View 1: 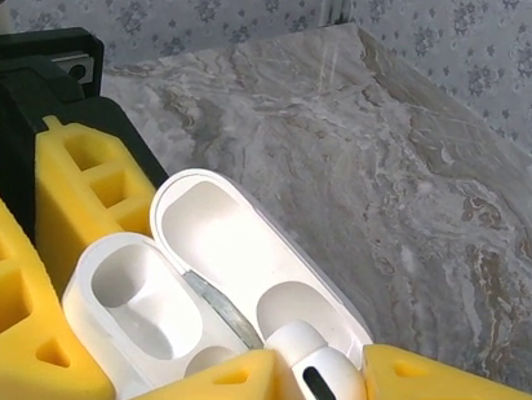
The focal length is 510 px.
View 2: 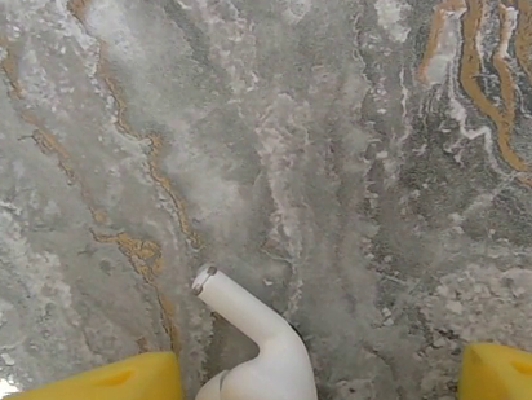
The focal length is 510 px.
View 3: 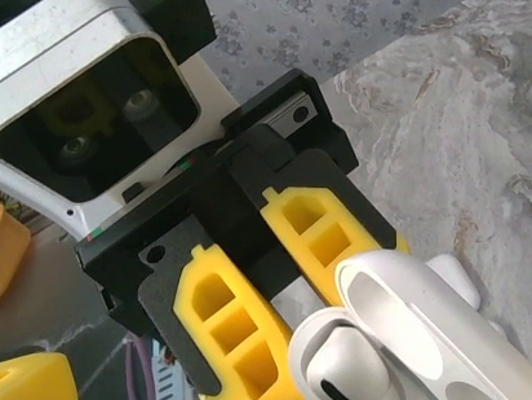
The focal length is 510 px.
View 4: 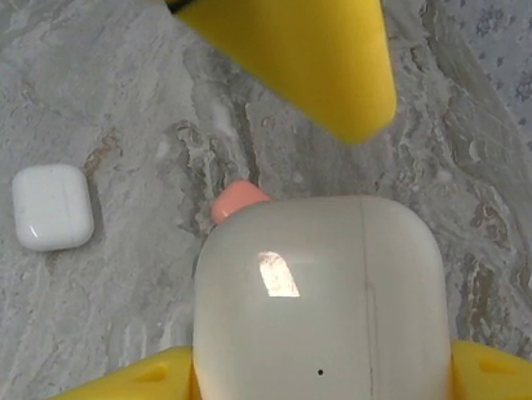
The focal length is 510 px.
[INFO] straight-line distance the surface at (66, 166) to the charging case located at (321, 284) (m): 0.306
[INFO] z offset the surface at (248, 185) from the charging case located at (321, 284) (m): 0.313
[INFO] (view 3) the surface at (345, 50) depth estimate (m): 0.743
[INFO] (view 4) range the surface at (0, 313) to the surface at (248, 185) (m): 0.180
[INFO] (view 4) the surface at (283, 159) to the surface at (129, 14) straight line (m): 0.198
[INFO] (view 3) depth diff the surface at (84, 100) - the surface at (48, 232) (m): -0.753
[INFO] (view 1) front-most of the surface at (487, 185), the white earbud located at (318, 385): white earbud located at (318, 385)
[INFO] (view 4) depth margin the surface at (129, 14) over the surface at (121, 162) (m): 0.082
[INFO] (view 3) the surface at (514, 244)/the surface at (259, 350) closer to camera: surface at (259, 350)
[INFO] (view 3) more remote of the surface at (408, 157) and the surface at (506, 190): surface at (408, 157)
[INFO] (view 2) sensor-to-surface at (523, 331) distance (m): 0.091
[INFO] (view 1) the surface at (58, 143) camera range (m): 0.128
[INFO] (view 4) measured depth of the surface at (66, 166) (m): 0.350
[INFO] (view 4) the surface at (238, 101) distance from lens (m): 0.462
